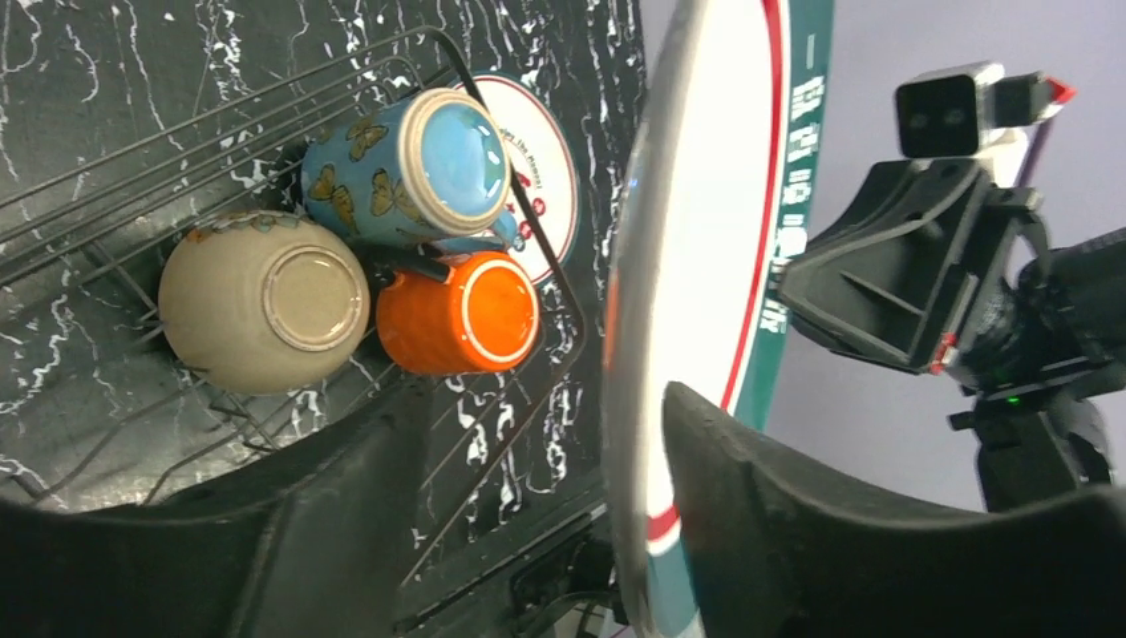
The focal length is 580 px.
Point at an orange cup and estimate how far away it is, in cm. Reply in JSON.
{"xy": [456, 324], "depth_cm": 36.5}
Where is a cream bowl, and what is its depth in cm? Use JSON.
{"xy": [263, 305], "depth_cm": 29.7}
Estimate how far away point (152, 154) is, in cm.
33.2
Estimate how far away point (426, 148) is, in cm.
31.2
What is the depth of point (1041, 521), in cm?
3.9
